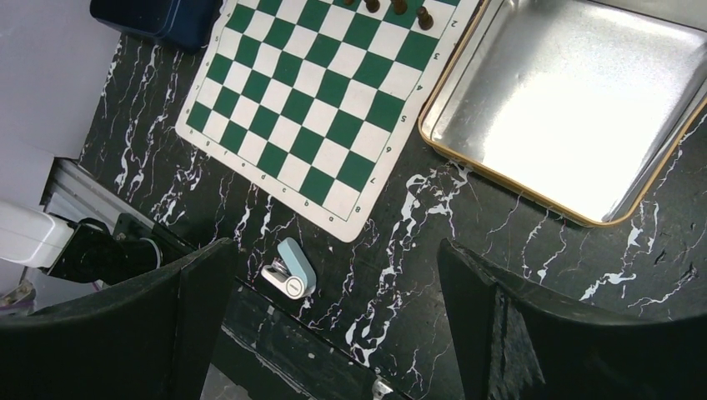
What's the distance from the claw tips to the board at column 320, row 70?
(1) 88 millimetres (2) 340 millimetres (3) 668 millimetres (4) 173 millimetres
2
